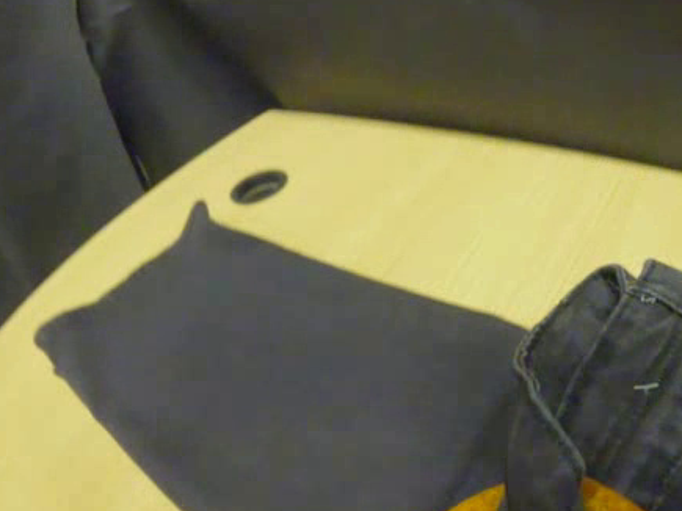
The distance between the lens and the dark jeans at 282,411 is 0.24 meters.
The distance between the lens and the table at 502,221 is 0.34 meters.
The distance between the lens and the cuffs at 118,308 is 0.36 meters.
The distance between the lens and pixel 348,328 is 0.27 meters.
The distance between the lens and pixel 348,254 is 0.36 meters.
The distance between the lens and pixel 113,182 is 0.61 meters.
